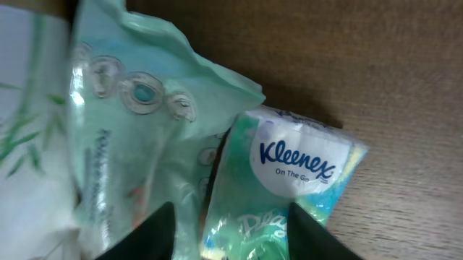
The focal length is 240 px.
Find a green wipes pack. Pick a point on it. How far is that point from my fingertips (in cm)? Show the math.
Where the fingertips would meet: at (229, 215), depth ≈ 9.5 cm
Green wipes pack: at (291, 158), depth ≈ 8.8 cm
Forward = object depth - fingertip depth = 8.8 - 9.5 = -0.7 cm
Right of the fingertips ≈ 2.4 cm
Down from the fingertips ≈ -2.4 cm
Distance = √(forward² + right² + down²) = √((-0.7)² + 2.4² + (-2.4)²) = 3.5 cm
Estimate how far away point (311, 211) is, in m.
0.093
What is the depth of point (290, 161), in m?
0.088
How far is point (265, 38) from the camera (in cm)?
10.7
